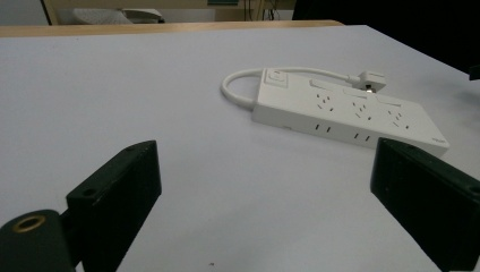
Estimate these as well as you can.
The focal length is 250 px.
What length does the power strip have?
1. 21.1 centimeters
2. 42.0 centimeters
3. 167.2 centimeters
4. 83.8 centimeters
1
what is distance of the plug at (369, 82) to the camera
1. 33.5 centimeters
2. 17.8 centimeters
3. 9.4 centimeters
1
